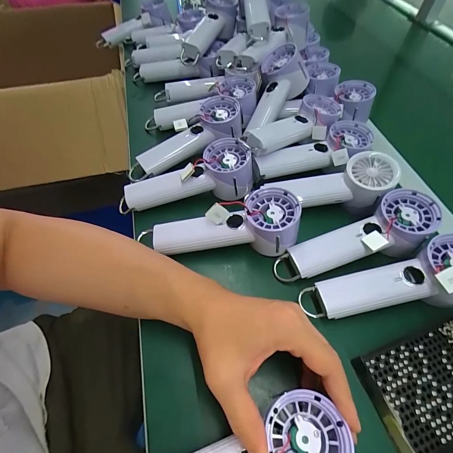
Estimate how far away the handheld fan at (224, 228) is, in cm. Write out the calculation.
Edge pixels: (153, 227), (299, 227)
Physical size ≈ 17.5 cm
Apparent size = 299 − 153 = 146 px
Focal length ≈ 280 px
Distance from the camera = focal length × physical size / apparent size = 280 × 17.5 / 146 = 33.6 cm
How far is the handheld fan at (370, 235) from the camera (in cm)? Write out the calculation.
Edge pixels: (280, 282), (431, 197)
Physical size ≈ 20.6 cm
Apparent size = √((431 − 280)² + (282 − 197)²) = 173 px
Distance from the camera = focal length × physical size / apparent size = 280 × 20.6 / 173 = 33.3 cm
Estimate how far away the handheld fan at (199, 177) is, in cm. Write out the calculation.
Edge pixels: (123, 188), (253, 173)
Physical size ≈ 17.7 cm
Apparent size = √((253 − 123)² + (188 − 173)²) = 131 px
Distance from the camera = focal length × physical size / apparent size = 280 × 17.7 / 131 = 37.8 cm
